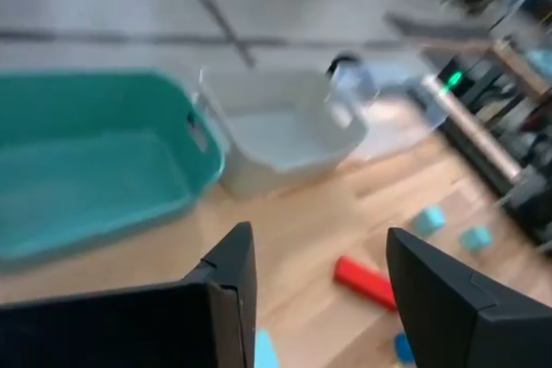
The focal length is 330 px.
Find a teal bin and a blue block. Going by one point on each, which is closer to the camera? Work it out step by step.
Teal bin: pixel (106, 158), depth: about 32.9 cm
Blue block: pixel (429, 219), depth: about 47.1 cm
Depths: 32.9 < 47.1
Closer: teal bin
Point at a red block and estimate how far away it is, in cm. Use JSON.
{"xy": [354, 276], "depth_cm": 37.1}
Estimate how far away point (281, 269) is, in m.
0.349
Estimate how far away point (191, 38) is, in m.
1.886
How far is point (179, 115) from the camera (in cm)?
33.7
